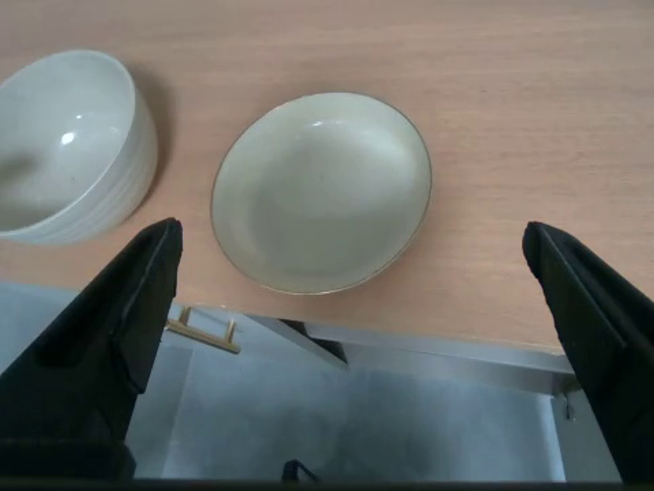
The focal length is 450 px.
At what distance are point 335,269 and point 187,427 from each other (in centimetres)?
96.0

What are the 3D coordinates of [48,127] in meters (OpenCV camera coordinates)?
(-0.228, -0.097, 0.363)

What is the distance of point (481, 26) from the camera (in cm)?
35.1

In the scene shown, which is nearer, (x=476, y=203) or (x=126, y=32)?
(x=476, y=203)

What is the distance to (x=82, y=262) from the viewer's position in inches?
13.38

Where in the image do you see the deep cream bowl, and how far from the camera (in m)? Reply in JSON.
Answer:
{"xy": [45, 143], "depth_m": 0.363}

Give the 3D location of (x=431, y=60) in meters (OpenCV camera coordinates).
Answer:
(0.082, -0.144, 0.348)

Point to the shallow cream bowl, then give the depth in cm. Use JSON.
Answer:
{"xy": [319, 191], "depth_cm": 31.6}

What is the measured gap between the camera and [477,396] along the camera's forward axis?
89.8 centimetres

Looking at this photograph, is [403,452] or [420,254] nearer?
[420,254]

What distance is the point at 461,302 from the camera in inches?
10.14

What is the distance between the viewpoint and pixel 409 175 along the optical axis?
0.302 m

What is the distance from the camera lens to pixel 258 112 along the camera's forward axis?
367 mm

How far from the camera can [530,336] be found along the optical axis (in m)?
0.240

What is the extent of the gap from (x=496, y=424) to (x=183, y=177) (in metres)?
0.796

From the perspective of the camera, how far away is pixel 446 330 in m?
0.252

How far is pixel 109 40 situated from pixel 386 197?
37.2 centimetres

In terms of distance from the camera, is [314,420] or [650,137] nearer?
[650,137]

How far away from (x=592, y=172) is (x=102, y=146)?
0.364m
